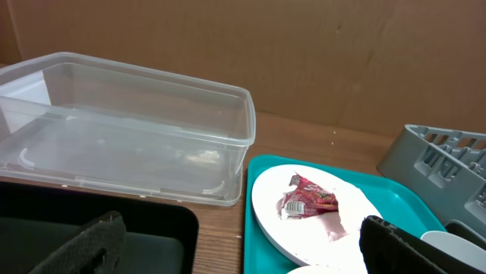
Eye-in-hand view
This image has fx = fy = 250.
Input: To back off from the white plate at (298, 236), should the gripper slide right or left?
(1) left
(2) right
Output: (1)
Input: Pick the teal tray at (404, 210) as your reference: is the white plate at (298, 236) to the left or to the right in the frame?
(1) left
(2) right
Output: (1)
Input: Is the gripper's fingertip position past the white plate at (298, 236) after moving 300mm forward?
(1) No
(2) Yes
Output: (2)
